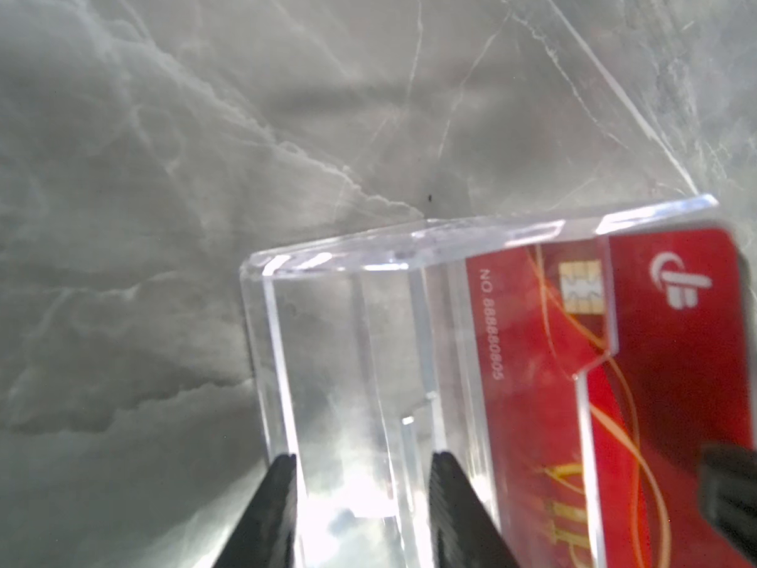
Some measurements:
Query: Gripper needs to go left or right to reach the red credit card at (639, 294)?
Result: Right
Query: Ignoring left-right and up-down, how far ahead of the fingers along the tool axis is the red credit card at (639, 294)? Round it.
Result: 1 cm
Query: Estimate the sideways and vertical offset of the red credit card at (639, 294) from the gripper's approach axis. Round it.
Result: 6 cm right and 4 cm up
